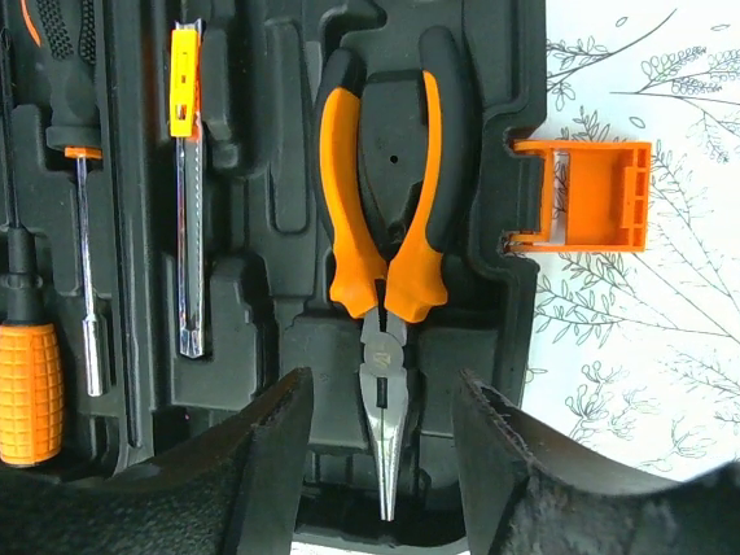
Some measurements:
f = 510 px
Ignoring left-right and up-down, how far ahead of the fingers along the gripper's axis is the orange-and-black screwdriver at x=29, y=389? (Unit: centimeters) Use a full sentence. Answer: The gripper's remaining advance to be level with the orange-and-black screwdriver at x=29, y=389 is 3.3 cm.
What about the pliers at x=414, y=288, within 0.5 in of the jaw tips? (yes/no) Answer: no
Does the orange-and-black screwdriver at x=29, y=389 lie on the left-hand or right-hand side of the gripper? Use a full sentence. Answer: To line up with the orange-and-black screwdriver at x=29, y=389, the gripper must shift left.
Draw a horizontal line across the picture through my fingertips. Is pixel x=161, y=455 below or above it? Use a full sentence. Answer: Pixel x=161, y=455 appears below the fingertips in the picture.
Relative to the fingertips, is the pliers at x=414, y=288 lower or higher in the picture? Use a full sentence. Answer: In the picture, the pliers at x=414, y=288 appears higher than the fingertips.
